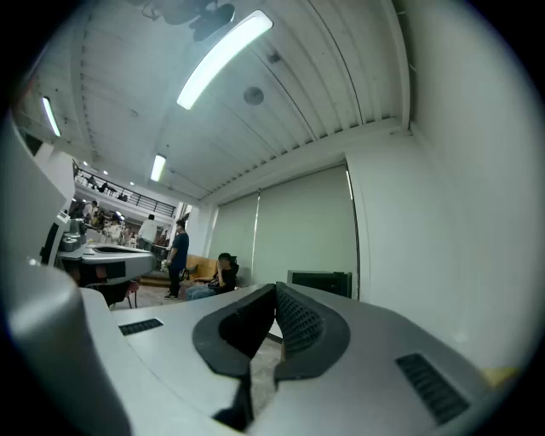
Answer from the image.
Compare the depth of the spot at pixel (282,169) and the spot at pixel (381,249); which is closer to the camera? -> The spot at pixel (381,249).
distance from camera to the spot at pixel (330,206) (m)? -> 1.9 metres.
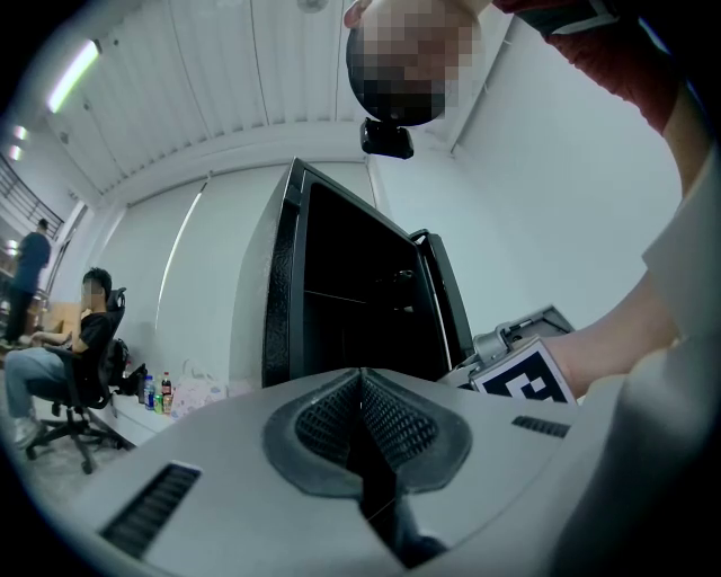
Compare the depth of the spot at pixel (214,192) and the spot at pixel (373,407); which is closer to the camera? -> The spot at pixel (373,407).
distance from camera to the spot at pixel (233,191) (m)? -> 1.3 metres.
